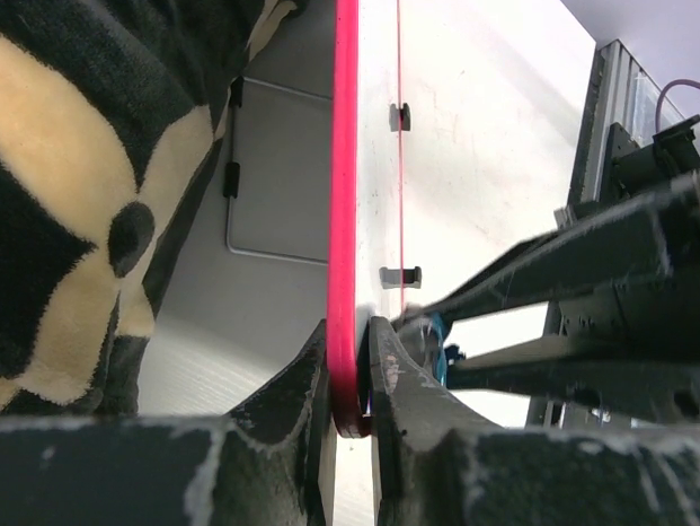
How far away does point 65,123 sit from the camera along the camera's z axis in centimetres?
16.6

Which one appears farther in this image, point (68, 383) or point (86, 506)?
point (68, 383)

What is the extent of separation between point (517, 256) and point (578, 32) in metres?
0.758

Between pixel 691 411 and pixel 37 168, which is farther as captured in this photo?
pixel 37 168

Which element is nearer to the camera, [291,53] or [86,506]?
[86,506]

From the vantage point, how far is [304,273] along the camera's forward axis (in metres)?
0.382

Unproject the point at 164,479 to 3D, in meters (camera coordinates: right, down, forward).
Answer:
(-0.013, 0.015, 0.033)

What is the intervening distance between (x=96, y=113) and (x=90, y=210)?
3.5 centimetres

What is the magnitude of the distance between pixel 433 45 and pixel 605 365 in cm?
48.9

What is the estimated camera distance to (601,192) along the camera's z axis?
0.649 meters

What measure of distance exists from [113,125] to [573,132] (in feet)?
2.114

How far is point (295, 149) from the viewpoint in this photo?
40.9cm

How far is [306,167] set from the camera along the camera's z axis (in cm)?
41.0

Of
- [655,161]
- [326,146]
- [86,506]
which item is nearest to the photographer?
[86,506]

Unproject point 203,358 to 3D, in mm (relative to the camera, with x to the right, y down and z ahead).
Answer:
(-97, 63, 325)

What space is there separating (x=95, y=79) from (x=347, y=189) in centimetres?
11.7

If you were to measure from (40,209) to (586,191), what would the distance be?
2.101 ft

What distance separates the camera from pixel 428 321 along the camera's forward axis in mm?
187

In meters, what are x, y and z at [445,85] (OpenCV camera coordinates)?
(0.108, -0.199, 0.544)

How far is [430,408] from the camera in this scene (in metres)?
0.081

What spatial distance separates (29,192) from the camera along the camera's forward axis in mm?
159

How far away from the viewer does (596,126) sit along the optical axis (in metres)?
0.711

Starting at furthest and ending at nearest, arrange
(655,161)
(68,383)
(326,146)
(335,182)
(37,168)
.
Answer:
1. (655,161)
2. (326,146)
3. (68,383)
4. (37,168)
5. (335,182)
